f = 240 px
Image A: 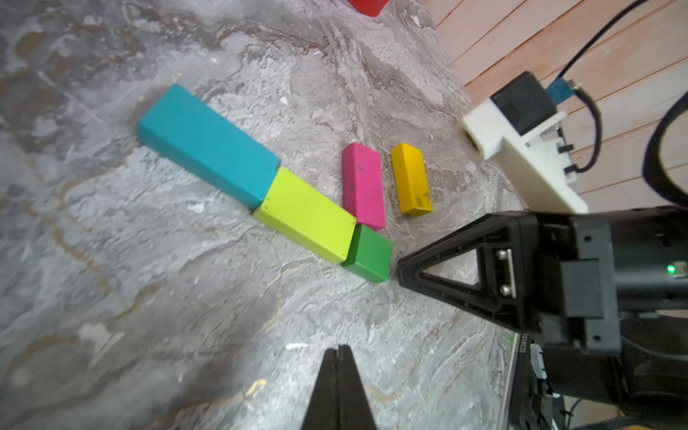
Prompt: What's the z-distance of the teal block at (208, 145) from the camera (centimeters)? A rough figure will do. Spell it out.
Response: twelve centimetres

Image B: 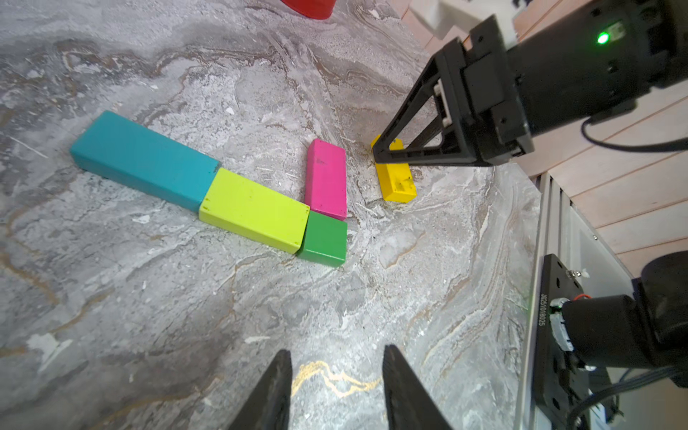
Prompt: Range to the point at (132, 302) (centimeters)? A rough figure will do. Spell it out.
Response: eleven centimetres

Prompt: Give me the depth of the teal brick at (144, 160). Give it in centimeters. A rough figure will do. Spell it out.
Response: twelve centimetres

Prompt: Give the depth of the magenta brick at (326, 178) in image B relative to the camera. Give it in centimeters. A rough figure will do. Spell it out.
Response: eighteen centimetres

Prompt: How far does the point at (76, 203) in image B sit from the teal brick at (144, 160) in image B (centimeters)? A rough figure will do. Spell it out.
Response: four centimetres

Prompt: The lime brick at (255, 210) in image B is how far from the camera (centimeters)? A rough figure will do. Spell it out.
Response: fourteen centimetres

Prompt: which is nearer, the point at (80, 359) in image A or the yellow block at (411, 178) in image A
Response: the point at (80, 359) in image A

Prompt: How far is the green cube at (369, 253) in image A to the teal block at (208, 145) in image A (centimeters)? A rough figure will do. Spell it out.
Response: eleven centimetres

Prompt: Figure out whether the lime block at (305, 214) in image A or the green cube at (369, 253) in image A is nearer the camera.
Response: the lime block

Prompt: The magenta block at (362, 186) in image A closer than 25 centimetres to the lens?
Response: yes

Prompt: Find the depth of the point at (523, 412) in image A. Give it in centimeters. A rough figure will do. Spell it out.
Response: twenty-four centimetres

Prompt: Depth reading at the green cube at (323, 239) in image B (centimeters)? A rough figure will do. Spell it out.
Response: sixteen centimetres

